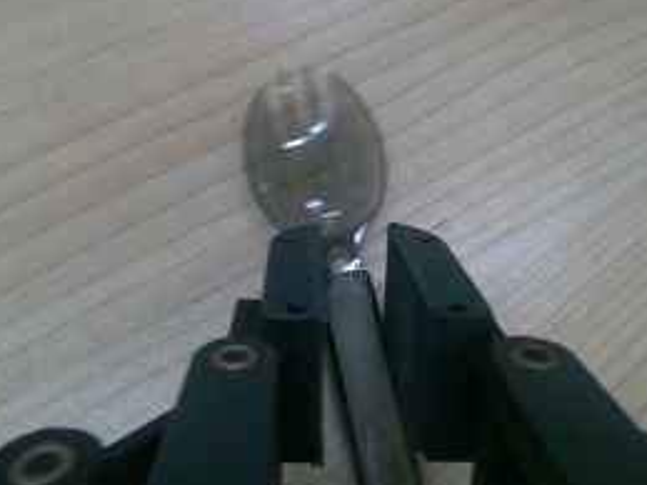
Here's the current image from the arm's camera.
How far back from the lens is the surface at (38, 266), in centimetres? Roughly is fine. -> It's about 12 centimetres away.
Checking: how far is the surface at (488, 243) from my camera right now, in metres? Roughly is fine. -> It's about 0.13 metres away.
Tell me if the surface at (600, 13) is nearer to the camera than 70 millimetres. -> No
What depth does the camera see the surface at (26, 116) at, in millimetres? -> I'd say 138 millimetres.
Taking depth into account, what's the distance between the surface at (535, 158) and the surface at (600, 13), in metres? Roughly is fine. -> Somewhere around 0.06 metres.
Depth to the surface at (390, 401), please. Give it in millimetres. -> 91 millimetres.
